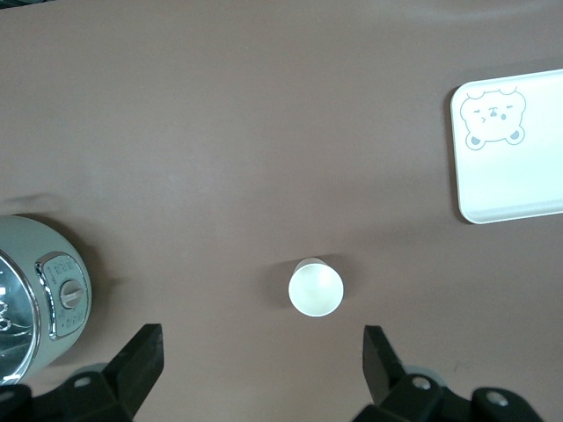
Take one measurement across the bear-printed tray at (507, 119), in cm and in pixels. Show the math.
Real span ~ 22.2 cm
Edge pixels: (506, 77), (516, 218)
Span in the image = sqrt((516 - 506)**2 + (218 - 77)**2) = 141 px
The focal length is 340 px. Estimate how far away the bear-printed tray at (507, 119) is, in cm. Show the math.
Depth = focal length * real span / span in the image = 340 * 22.2 / 141 = 53.5 cm
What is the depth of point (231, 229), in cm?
55.3
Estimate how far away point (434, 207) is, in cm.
54.8
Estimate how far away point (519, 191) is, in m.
0.54
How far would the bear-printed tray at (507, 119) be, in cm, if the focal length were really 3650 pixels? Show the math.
Depth = focal length * real span / span in the image = 3650 * 22.2 / 141 = 574.7 cm
